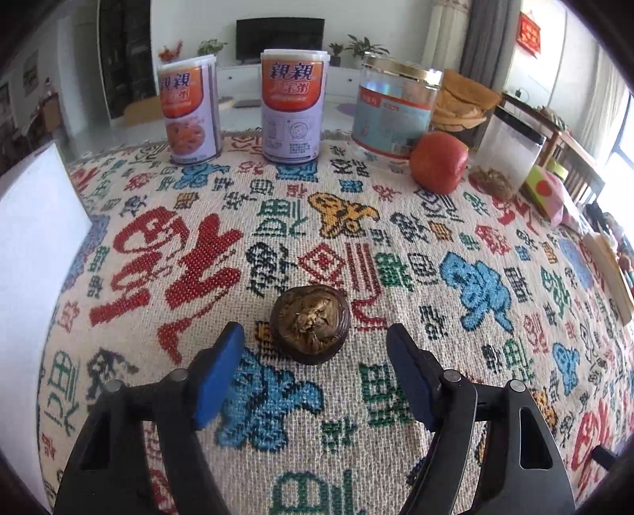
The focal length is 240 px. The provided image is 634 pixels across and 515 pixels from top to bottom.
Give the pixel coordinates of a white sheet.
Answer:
[36, 234]

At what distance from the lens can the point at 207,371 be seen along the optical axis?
0.07 m

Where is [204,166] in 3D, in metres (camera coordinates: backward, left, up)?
(-0.228, 0.116, 0.101)

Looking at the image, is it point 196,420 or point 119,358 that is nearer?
point 196,420

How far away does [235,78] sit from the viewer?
1.82 meters

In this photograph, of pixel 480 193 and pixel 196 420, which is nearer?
pixel 196 420

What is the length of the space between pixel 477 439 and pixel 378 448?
6.5cm

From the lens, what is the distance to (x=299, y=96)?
178mm

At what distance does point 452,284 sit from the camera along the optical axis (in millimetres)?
157

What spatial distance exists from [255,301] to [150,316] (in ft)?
0.23

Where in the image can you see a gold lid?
(401, 69)

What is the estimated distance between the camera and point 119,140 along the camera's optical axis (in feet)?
5.09

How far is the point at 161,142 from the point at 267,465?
1.282 feet

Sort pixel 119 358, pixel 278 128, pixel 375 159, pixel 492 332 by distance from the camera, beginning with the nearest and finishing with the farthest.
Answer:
pixel 119 358
pixel 492 332
pixel 278 128
pixel 375 159

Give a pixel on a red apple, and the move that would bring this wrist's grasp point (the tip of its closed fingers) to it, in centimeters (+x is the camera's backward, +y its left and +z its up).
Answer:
(438, 161), offset (-6.7, -11.9, 13.0)

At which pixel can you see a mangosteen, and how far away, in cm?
[310,323], 10.8 cm

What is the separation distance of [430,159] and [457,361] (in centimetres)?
18.0

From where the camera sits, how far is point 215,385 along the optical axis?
0.07 meters

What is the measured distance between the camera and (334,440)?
0.309 ft

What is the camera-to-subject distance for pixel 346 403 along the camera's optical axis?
107mm

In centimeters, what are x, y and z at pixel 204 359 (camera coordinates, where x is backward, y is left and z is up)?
(-7.9, 4.1, -3.6)
